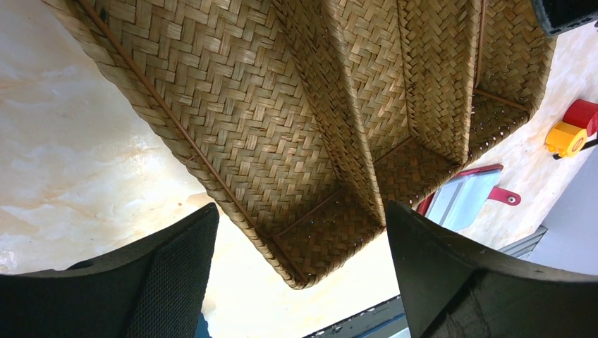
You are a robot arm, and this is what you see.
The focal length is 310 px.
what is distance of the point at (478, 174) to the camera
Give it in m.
About 0.39 m from the camera.
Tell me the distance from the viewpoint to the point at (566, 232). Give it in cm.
About 73 cm from the camera.
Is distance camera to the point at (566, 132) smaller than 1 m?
Yes
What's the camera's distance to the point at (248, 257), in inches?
Somewhere near 10 in.
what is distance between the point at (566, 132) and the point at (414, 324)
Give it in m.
0.49 m or so.
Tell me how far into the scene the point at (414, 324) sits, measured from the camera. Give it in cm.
I'd say 11 cm.
